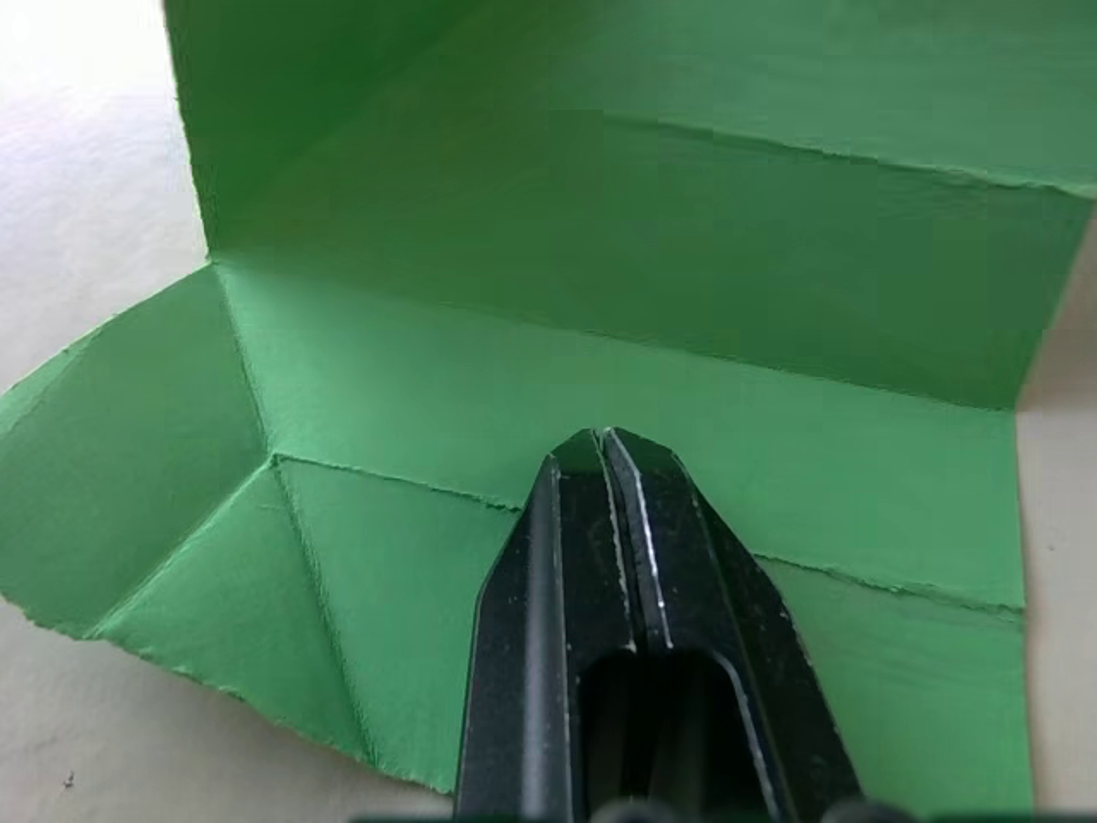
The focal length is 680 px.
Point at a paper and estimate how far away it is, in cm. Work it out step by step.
Location: (218, 438)
Edges: (48, 363), (1011, 408)
Span in pixels = sqrt((1011 - 48)^2 + (408 - 363)^2) = 964 px
Actual span ≈ 14.6 cm
Distance from the camera = focal length * actual span / span in pixels = 680 * 14.6 / 964 = 10.3 cm
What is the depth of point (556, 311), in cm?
11.6
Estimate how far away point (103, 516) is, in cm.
8.5
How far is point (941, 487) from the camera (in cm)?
9.9
